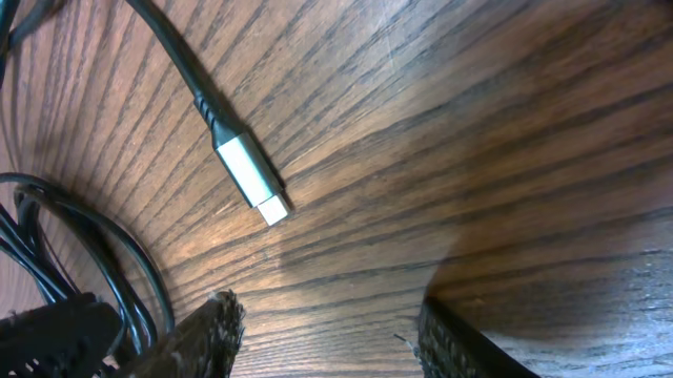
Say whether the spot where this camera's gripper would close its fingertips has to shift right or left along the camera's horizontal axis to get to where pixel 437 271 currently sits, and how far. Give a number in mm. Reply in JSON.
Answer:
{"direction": "right", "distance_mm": 28}

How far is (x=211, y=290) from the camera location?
0.482ft

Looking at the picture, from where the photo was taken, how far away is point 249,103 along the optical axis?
3.88 inches

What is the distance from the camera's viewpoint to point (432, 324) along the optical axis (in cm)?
8.3

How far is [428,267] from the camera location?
9.0 centimetres

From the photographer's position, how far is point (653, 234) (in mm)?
64

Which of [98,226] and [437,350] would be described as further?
[98,226]

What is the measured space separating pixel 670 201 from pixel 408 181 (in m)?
0.05

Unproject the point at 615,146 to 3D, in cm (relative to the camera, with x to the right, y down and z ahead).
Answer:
(5.1, -0.7, 6.2)

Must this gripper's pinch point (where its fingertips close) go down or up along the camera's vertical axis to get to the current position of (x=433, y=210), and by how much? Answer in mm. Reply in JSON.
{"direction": "up", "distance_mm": 29}

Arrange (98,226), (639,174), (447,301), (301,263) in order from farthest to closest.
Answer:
(98,226) > (301,263) > (447,301) > (639,174)

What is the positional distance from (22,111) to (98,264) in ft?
0.28

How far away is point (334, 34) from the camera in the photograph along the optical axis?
0.08 m

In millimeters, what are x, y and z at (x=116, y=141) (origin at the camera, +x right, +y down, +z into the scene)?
(-89, -19, 139)

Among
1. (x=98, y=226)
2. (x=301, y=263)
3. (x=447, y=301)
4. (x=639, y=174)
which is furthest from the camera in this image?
(x=98, y=226)

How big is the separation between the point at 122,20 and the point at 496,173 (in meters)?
0.12

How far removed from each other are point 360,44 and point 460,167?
0.117 ft

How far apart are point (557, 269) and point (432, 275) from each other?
29 millimetres

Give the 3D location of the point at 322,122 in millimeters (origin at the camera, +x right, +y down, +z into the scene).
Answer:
(-3, -17, 89)

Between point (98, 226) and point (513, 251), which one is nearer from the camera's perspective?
point (513, 251)

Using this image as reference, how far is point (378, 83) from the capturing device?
0.08 m

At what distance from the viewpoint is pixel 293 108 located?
9.2 centimetres

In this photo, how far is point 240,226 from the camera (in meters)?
0.12

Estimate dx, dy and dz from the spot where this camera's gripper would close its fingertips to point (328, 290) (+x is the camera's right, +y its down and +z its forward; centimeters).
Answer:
(-0.1, -0.1, 1.7)

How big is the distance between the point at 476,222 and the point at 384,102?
3.5cm

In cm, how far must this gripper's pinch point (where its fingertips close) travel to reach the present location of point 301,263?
2.3
